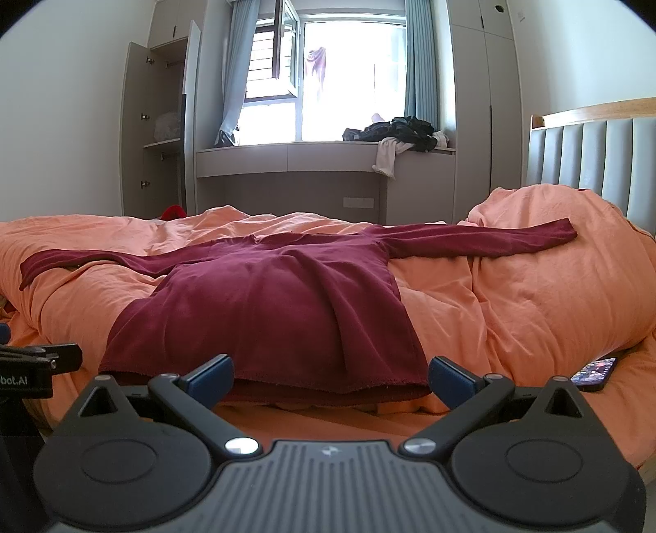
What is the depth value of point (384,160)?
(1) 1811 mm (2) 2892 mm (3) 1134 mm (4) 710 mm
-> 1
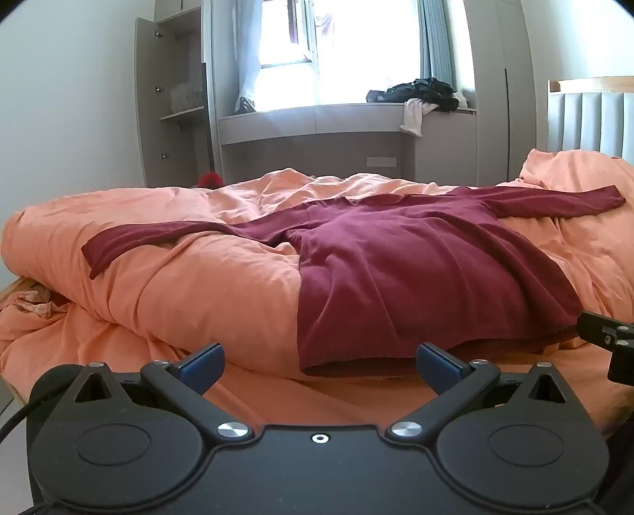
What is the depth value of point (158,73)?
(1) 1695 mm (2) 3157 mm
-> 1
